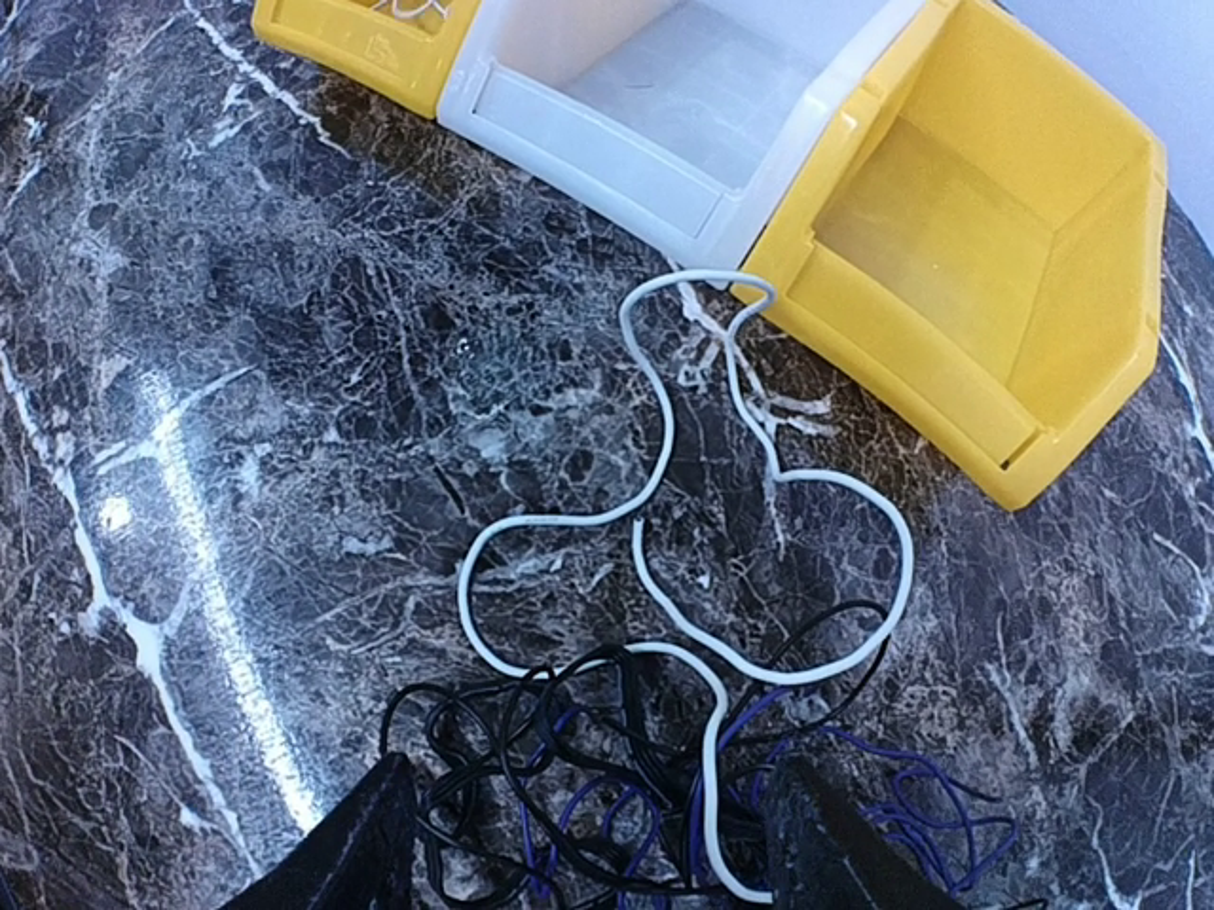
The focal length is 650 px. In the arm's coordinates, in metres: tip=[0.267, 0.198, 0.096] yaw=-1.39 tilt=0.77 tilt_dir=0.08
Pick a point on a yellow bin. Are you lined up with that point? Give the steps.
Yellow bin: pixel (958, 247)
Spot straight below the gripper: (563, 731)
Error right in the picture ~ 0.166 m
Error up in the picture ~ 0.180 m
Picture right, in the arm's axes = (cos(yaw), sin(yaw)) = (cos(-1.39), sin(-1.39)) = (0.180, -0.984)
Picture up, in the arm's axes = (-sin(yaw), cos(yaw)) = (0.984, 0.180)
Move = error right * picture right + error up * picture up = 0.166 * (0.180, -0.984) + 0.180 * (0.984, 0.180) = (0.207, -0.131) m
New position = tip + move = (0.267, 0.198) + (0.207, -0.131) = (0.474, 0.067) m
Distance to move = sqrt(0.207**2 + (-0.131)**2) = 0.245 m
Lined up (within 0.02 m)? 0.245 >= 0.02, so no
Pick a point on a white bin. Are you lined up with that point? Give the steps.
White bin: pixel (676, 114)
Spot straight below the gripper: (563, 731)
Error right in the picture ~ 0.044 m
Error up in the picture ~ 0.234 m
Picture right, in the arm's axes = (cos(yaw), sin(yaw)) = (cos(-1.39), sin(-1.39)) = (0.180, -0.984)
Picture up, in the arm's axes = (-sin(yaw), cos(yaw)) = (0.984, 0.180)
Move = error right * picture right + error up * picture up = 0.044 * (0.180, -0.984) + 0.234 * (0.984, 0.180) = (0.238, -0.001) m
New position = tip + move = (0.267, 0.198) + (0.238, -0.001) = (0.505, 0.197) m
Distance to move = sqrt(0.238**2 + (-0.001)**2) = 0.238 m
Lined up (within 0.02 m)? 0.238 >= 0.02, so no
